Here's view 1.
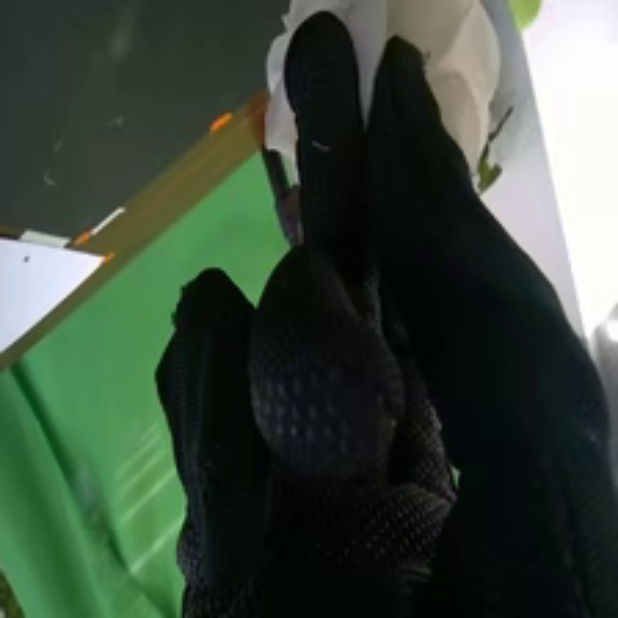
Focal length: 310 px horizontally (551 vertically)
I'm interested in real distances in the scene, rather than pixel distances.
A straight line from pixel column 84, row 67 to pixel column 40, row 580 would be 139.2 cm long.
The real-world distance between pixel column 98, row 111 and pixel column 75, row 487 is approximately 127.1 cm.
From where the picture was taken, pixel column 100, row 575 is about 110.2 cm away.
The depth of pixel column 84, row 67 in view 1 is 12.4 cm.
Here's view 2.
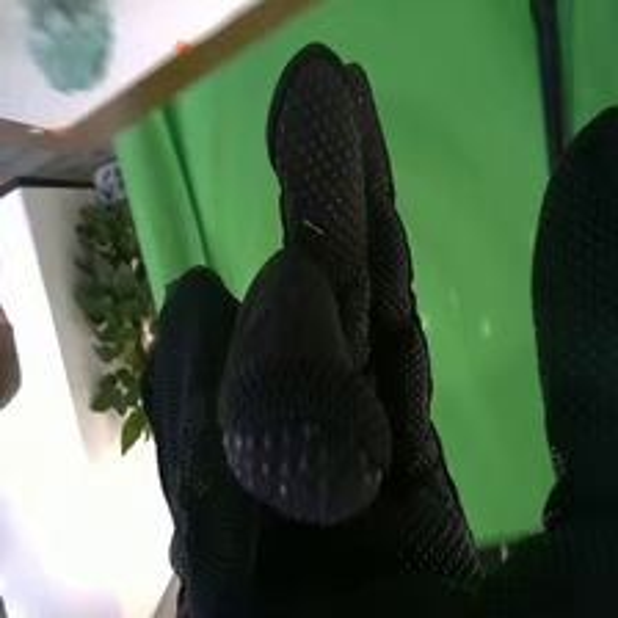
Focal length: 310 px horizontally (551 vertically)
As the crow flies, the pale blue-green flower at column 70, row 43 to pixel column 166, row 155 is 118.8 cm.
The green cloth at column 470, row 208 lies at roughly 106.5 cm from the camera.
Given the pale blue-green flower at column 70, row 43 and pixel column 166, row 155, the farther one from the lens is pixel column 166, row 155.
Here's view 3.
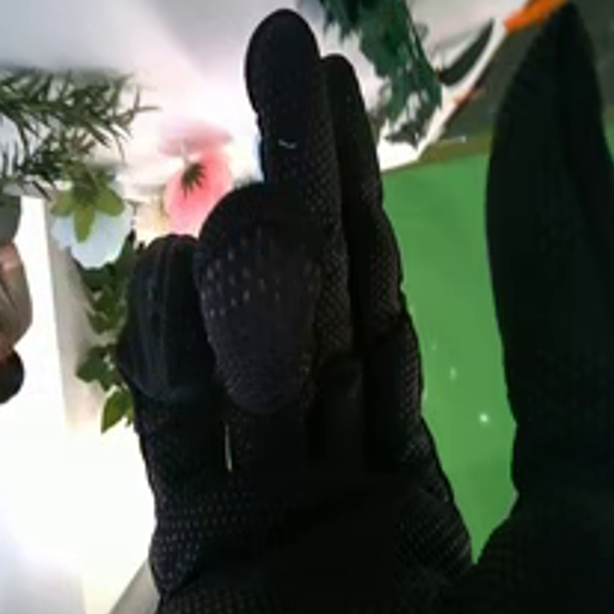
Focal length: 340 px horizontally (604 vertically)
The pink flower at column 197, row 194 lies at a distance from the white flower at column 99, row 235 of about 6.6 cm.
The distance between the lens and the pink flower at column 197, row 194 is 22.3 cm.
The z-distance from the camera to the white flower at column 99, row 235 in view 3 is 21.9 cm.
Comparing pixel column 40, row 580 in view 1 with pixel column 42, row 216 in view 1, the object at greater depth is pixel column 40, row 580 in view 1.
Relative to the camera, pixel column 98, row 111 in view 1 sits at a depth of 14.7 cm.
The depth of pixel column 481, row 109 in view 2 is 101.5 cm.
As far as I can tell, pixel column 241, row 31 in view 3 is 13.1 cm from the camera.
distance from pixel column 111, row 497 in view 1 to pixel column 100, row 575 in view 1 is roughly 15.5 cm
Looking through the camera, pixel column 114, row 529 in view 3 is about 285.6 cm away.
